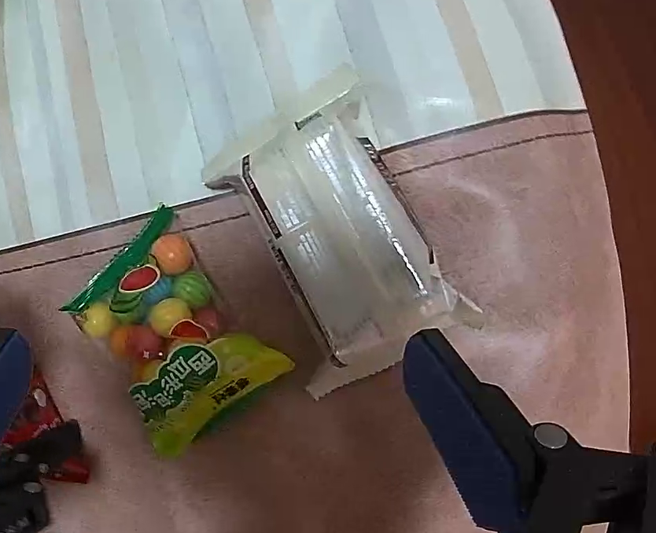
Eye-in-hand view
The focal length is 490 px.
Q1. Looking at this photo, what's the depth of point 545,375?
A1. 21.9cm

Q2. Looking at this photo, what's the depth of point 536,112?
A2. 21.5cm

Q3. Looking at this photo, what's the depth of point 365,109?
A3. 20.9cm

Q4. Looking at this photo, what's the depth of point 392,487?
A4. 21.7cm

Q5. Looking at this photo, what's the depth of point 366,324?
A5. 18.7cm

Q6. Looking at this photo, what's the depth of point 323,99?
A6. 20.5cm

